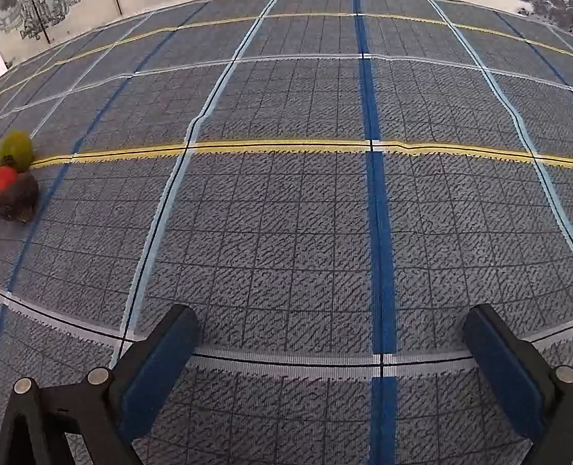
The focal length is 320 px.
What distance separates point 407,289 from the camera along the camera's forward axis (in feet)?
0.372

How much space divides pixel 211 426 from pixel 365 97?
0.191 metres

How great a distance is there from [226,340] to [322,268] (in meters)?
0.047

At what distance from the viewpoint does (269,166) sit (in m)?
0.156

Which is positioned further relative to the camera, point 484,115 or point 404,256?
point 484,115

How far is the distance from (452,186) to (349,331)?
8.6 centimetres

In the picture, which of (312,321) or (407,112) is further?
(407,112)

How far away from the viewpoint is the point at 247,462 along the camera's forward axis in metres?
0.087

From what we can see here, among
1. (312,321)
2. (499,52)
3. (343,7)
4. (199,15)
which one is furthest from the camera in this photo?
(199,15)

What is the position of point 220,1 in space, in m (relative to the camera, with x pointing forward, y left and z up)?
(0.343, 0.104, 0.312)

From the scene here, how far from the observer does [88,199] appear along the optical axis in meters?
0.162

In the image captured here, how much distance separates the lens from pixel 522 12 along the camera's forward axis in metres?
0.427

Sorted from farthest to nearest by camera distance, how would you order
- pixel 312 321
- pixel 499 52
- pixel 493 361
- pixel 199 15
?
pixel 199 15 > pixel 499 52 > pixel 312 321 > pixel 493 361

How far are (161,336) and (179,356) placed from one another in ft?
0.038

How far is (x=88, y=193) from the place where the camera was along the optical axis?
165mm

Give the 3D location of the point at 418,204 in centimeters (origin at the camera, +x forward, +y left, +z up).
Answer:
(13.4, -5.9, 1.2)

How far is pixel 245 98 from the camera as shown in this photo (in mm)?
192

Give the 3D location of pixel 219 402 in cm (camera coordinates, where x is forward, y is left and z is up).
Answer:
(10.0, 2.6, -6.1)

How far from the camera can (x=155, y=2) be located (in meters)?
0.736

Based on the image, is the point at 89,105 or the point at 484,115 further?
the point at 89,105

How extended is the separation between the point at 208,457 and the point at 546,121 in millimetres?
273

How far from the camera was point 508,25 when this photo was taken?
0.855ft

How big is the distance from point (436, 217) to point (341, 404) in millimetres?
88
